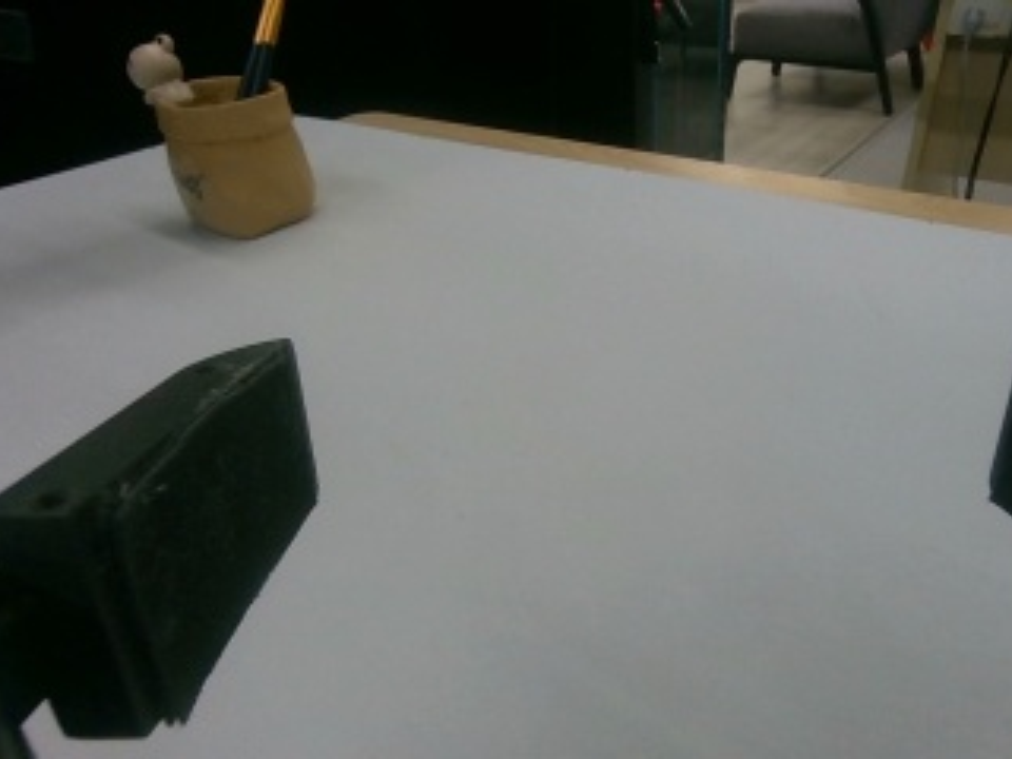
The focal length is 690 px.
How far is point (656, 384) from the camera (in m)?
0.27
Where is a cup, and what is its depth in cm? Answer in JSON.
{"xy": [241, 178], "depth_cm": 39.2}
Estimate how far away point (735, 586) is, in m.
0.19
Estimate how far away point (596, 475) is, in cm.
23.1
